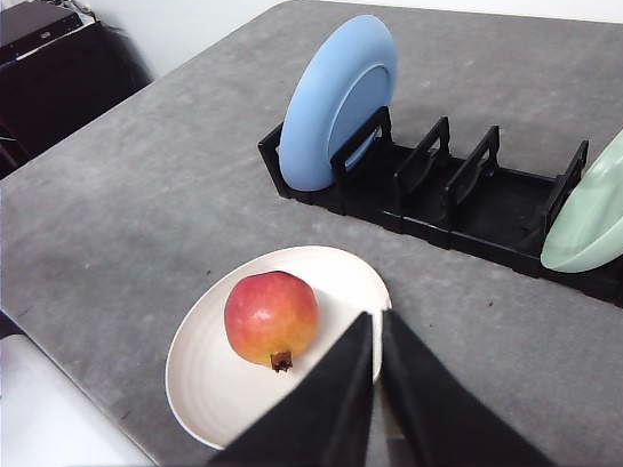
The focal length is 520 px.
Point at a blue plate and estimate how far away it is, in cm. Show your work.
Position in the image: (349, 79)
Edges: (282, 176), (387, 29)
Span in pixels = sqrt((387 - 282)**2 + (176 - 29)**2) = 181 px
Physical span ~ 18.3 cm
Depth = focal length * physical span / span in pixels = 520 * 18.3 / 181 = 52.6 cm
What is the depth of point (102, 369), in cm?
49.0
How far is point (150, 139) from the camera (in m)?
0.796
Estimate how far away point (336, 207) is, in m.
0.577
